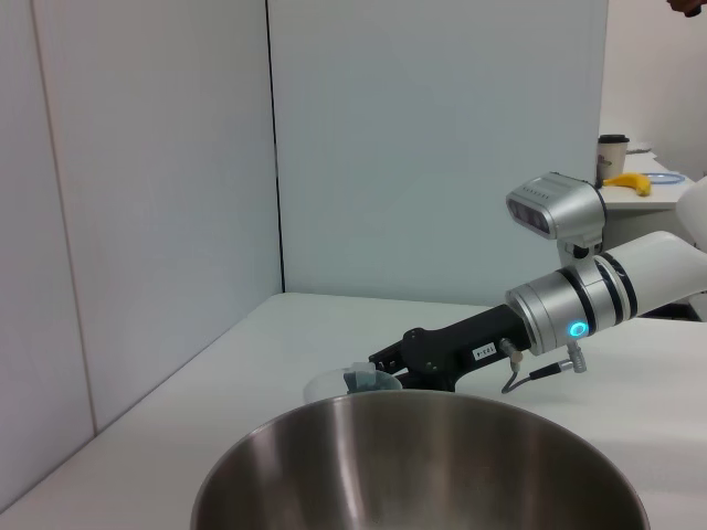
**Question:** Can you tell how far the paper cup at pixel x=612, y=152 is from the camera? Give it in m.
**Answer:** 1.853 m

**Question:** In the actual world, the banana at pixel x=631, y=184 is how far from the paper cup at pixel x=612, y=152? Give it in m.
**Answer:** 0.104 m

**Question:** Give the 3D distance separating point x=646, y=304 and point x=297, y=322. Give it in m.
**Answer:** 0.416 m

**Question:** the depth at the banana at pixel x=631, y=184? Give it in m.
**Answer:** 1.867 m

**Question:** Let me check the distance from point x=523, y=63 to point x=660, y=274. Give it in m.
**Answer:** 0.339 m

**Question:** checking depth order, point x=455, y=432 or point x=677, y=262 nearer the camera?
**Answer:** point x=455, y=432

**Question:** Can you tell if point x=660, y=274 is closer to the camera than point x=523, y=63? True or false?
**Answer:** true

